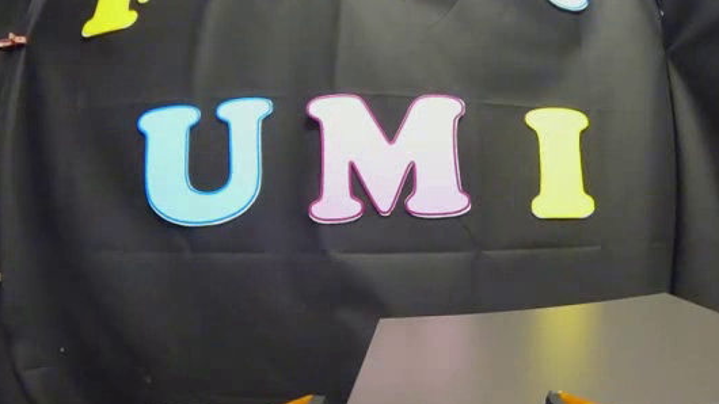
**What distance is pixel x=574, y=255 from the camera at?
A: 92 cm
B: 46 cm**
A

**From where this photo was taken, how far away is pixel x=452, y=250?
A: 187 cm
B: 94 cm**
B

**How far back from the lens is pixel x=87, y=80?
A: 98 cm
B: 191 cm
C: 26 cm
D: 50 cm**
A

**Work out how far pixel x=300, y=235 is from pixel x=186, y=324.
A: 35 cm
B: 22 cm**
A

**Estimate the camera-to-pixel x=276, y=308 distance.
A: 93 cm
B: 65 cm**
A

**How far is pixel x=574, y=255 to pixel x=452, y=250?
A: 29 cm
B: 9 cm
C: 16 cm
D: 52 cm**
A

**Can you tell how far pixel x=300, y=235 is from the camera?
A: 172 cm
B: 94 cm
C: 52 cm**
B

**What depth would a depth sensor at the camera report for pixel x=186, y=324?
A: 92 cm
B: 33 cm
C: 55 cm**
A

